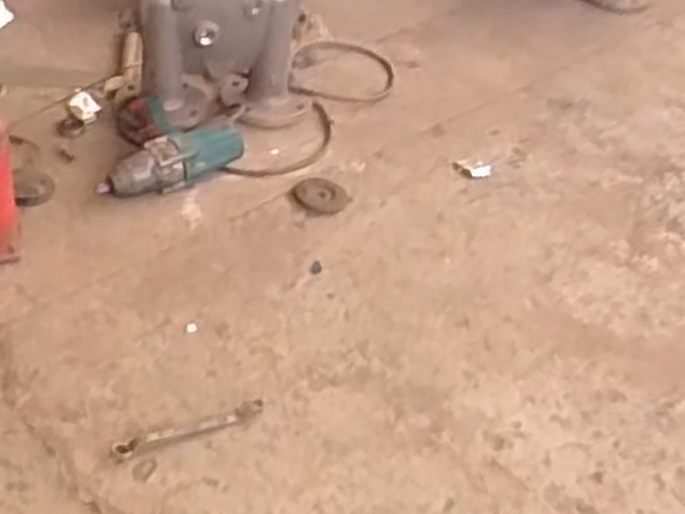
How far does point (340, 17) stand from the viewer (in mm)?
2009

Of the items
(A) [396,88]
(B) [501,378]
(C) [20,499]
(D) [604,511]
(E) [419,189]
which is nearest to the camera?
(C) [20,499]

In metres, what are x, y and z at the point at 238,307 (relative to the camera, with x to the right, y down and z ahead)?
(-0.145, 0.069, 1.285)

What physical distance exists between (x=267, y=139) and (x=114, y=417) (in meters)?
0.639

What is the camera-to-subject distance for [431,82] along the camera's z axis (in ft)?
5.968

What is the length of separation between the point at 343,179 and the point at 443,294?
0.285 m

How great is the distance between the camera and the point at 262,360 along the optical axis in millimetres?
1216

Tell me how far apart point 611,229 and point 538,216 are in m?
0.110

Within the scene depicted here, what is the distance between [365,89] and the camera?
1.754 m

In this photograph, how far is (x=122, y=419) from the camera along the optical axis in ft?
3.586

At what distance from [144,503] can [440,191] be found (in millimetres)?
729

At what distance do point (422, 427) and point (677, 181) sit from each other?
2.421 feet

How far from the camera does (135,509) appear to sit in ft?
3.324

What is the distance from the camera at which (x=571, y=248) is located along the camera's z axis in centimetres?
146.6

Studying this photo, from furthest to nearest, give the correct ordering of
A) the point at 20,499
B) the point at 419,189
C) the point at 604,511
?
the point at 419,189 > the point at 604,511 > the point at 20,499

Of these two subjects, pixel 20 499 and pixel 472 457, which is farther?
pixel 472 457

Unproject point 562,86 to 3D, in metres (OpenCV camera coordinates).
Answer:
(0.424, -0.337, 1.863)

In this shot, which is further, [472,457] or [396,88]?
[396,88]

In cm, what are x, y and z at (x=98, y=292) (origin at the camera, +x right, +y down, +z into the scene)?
(-33.9, 5.0, 126.1)

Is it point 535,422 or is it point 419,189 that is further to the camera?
point 419,189

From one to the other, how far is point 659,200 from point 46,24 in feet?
4.216

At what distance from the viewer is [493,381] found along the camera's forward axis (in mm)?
1247

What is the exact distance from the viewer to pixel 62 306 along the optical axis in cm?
123.0
